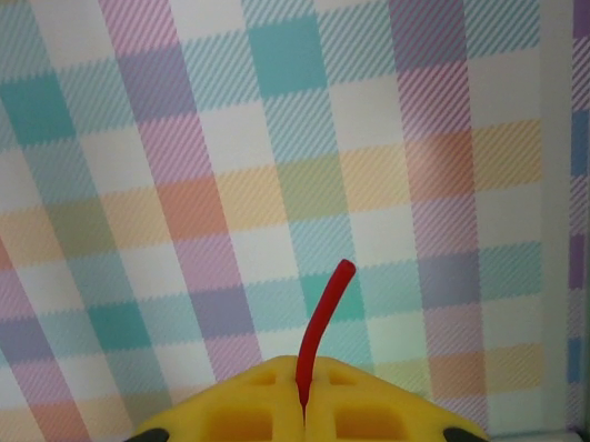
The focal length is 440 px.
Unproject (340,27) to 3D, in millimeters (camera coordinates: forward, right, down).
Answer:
(534, 56, -239)

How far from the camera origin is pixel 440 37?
53.2cm

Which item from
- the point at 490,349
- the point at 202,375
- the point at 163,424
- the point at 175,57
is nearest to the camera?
the point at 163,424

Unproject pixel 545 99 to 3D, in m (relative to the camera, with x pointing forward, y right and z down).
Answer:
(0.550, 0.319, -0.155)

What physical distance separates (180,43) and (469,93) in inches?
14.72

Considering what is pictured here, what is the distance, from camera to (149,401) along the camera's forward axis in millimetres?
757

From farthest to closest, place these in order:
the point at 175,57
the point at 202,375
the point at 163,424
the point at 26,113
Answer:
the point at 202,375, the point at 26,113, the point at 175,57, the point at 163,424

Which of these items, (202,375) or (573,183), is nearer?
(573,183)

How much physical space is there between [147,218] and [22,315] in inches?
11.34

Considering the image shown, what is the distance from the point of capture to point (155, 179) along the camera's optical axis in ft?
2.022

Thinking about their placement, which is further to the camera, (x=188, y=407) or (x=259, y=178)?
(x=259, y=178)

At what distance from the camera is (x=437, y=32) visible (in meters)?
0.531

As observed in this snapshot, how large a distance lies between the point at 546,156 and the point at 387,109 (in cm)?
22.2

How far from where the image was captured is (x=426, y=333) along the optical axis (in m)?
0.681

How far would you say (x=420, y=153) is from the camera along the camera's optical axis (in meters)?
0.584

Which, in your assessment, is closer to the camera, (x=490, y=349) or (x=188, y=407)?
(x=188, y=407)

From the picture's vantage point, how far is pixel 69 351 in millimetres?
730

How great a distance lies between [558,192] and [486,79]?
0.190 m

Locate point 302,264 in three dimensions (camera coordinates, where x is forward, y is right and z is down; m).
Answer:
(0.650, 0.012, 0.065)

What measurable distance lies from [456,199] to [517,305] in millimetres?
201

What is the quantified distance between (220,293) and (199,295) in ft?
0.110

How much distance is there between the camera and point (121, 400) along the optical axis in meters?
0.760

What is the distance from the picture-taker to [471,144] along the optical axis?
576 millimetres
